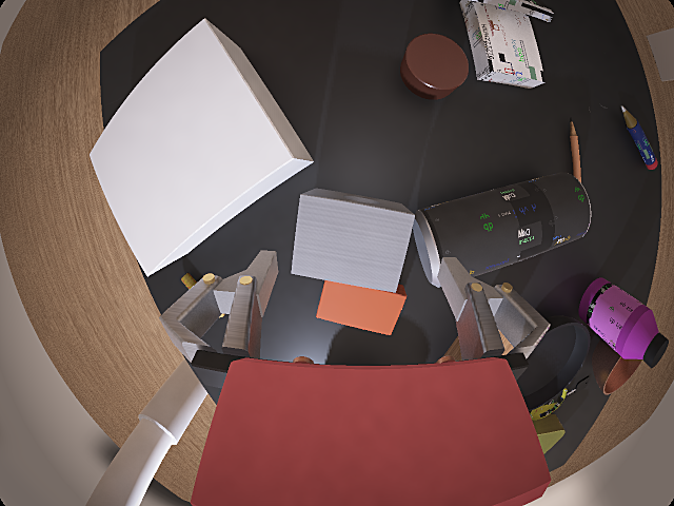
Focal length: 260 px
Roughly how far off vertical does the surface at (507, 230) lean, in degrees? 76
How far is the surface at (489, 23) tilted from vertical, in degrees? 90
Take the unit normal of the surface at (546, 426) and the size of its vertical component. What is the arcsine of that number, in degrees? 0
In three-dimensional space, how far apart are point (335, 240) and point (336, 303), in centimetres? 6
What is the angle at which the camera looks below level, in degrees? 71
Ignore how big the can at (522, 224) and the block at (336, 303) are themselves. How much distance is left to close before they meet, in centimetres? 2
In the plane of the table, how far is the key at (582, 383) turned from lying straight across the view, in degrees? 21
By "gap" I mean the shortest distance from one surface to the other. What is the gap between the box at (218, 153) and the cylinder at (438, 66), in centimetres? 9
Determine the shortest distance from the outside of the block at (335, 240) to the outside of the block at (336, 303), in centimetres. 1
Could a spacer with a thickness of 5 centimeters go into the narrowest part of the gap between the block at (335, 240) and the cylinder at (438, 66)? Yep
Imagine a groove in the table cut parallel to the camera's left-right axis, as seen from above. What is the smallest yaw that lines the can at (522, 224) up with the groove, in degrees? 18
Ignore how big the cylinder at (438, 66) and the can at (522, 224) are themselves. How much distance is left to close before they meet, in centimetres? 7
